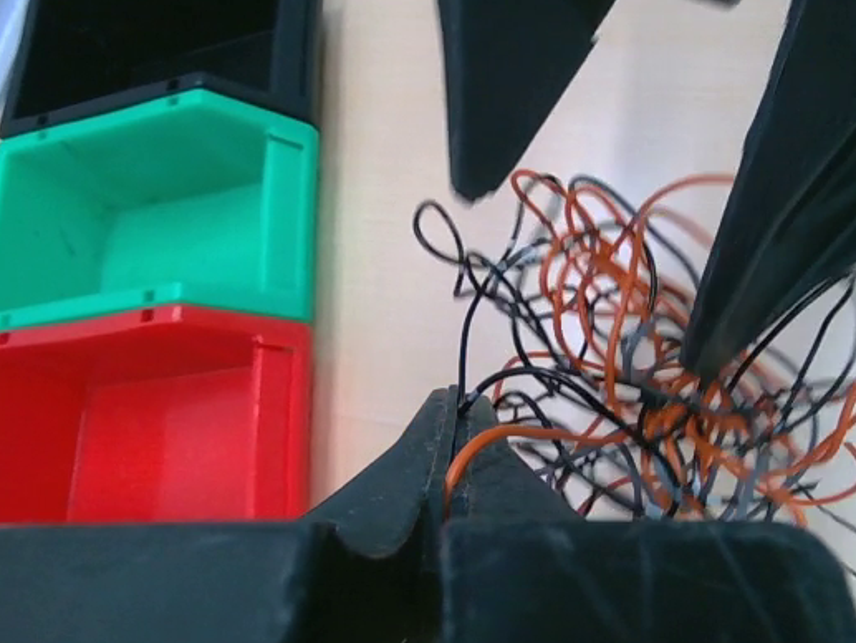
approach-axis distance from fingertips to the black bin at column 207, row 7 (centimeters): 35.5
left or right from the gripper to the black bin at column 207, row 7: left
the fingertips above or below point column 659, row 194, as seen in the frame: below
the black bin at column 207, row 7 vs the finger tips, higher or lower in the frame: higher
